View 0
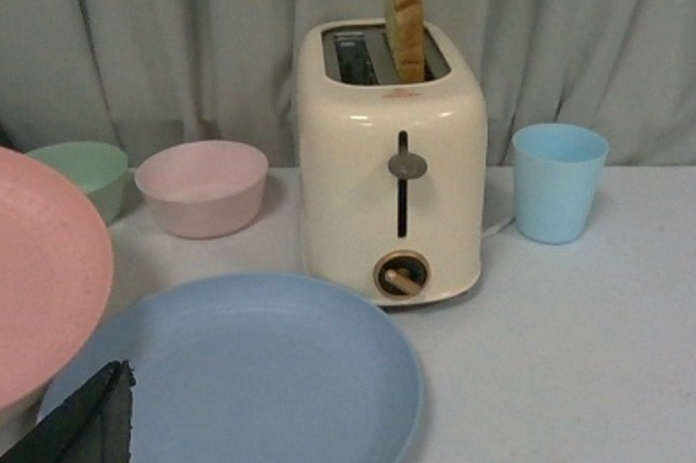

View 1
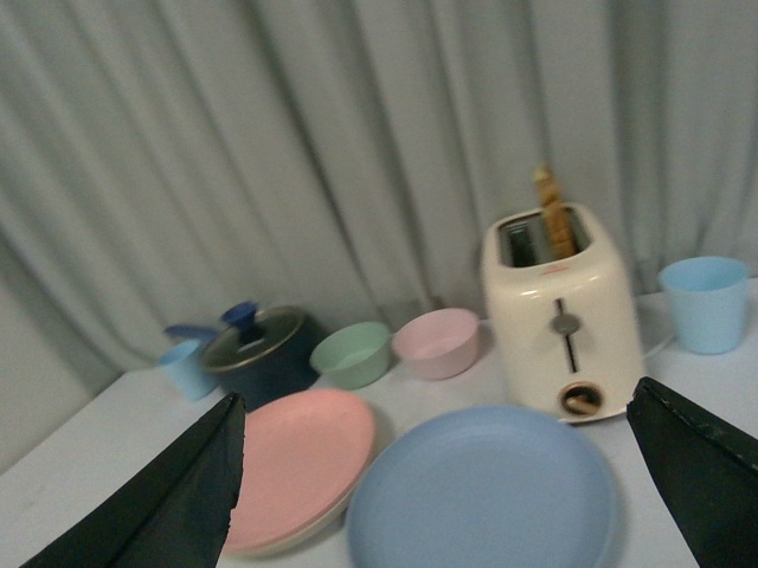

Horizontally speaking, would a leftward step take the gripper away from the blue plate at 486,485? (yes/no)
yes
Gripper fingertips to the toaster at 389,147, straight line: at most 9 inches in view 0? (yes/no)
no
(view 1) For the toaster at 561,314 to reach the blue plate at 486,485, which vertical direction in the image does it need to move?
down
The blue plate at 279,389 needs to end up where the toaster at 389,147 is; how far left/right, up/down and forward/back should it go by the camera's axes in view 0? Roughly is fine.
right by 3 inches, up by 6 inches, back by 0 inches
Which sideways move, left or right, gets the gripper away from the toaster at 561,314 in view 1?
left
